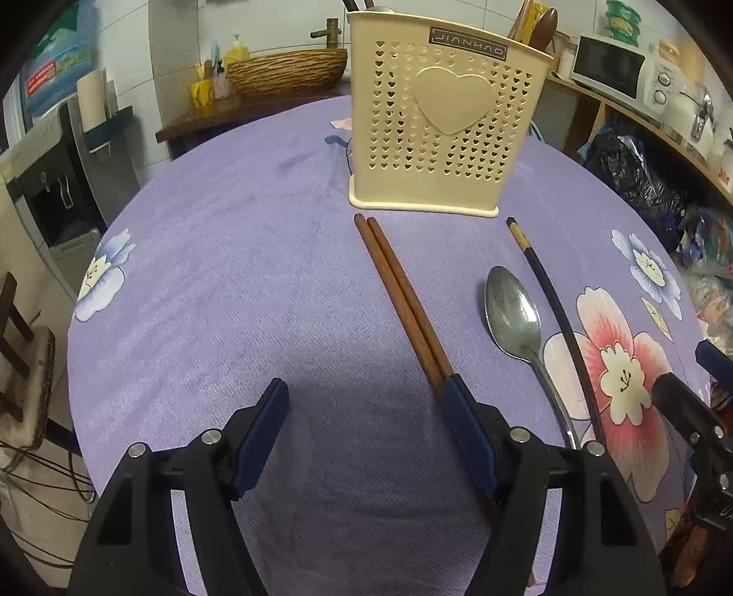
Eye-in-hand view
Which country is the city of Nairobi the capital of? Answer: Nairobi is the capital of Kenya.
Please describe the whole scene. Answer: A round table with a purple floral covering holds some eating utensils and a cream basket with a heart design, with black gripper fingers in the foreground. Behind it are a woven basket on a counter, a white microwave on a shelf and a water dispenser to the left.
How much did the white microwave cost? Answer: The photo can't show what the microwave cost, so I can't tell.
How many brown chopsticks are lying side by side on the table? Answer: Two brown chopsticks are lying side by side.
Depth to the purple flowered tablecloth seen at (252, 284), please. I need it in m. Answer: 0.163m
